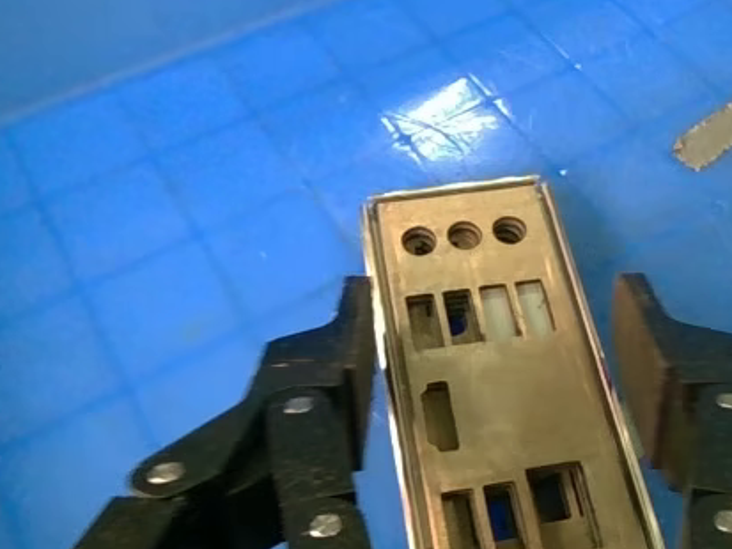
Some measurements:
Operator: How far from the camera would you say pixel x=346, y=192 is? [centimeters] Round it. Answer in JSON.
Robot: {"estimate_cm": 21}
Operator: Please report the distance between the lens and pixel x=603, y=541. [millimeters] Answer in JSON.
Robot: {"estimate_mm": 140}
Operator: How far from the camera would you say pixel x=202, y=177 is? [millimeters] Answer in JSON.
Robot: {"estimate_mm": 211}
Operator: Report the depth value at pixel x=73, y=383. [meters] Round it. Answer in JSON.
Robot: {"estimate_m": 0.18}
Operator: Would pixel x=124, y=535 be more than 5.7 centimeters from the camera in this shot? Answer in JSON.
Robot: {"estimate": true}
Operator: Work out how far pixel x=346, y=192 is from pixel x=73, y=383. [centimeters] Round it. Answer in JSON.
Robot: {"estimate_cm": 8}
